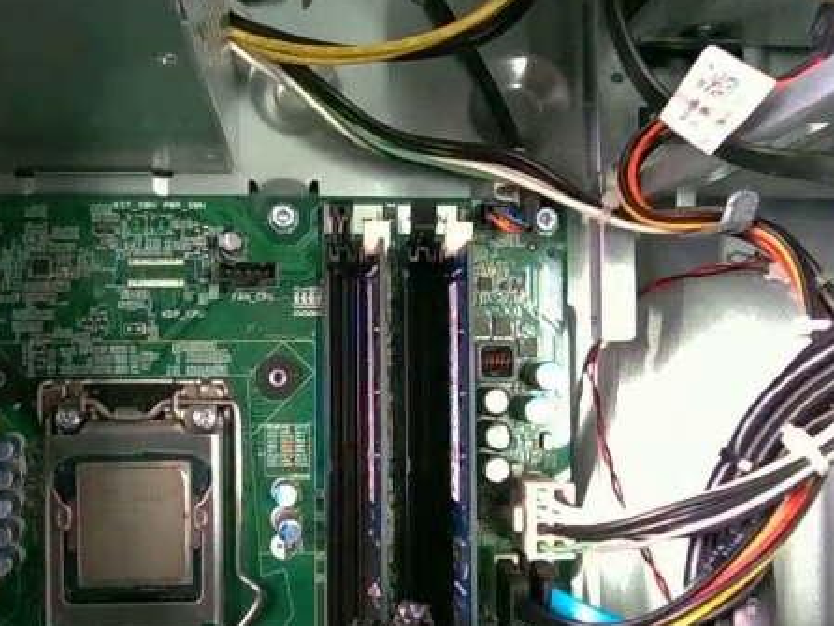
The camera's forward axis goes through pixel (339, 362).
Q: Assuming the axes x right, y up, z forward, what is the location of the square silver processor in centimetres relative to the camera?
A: -5.4, -3.7, 19.3
